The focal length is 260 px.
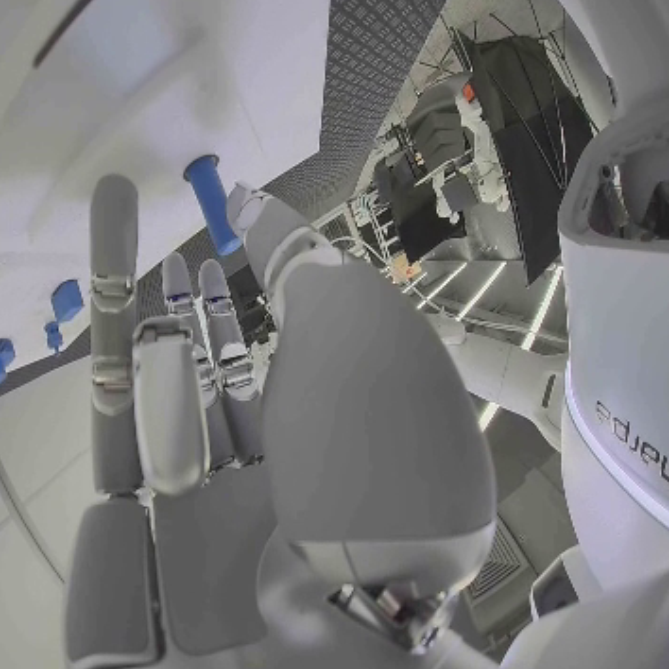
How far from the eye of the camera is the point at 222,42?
2.22 inches

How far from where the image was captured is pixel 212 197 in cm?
10.6

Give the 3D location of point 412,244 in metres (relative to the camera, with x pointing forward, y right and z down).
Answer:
(2.482, 0.809, -0.705)

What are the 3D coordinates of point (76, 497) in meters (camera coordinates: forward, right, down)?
(0.572, -0.945, 0.545)

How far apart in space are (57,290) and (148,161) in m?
0.11

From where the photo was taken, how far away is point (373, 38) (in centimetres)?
9.9

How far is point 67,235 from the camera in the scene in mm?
74

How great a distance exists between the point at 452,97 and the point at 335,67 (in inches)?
55.15

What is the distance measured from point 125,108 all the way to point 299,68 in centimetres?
8.1

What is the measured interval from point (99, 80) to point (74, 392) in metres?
1.14

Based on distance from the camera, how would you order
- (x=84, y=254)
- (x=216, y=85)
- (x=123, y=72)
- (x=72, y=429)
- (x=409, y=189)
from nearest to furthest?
(x=123, y=72) → (x=216, y=85) → (x=84, y=254) → (x=72, y=429) → (x=409, y=189)

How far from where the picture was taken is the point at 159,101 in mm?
58

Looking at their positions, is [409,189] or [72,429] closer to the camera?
[72,429]

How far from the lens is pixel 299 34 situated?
73mm

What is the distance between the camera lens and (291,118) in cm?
13.0

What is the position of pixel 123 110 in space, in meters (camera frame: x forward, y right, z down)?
(0.050, -0.065, -0.058)

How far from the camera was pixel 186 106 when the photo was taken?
0.230 ft

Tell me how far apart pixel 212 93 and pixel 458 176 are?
2392 millimetres

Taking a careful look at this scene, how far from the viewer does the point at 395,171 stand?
6.501 feet

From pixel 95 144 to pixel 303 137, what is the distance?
0.14m

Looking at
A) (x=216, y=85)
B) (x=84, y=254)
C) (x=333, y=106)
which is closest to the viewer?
(x=216, y=85)

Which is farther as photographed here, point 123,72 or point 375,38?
point 375,38

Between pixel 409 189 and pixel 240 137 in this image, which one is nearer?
pixel 240 137
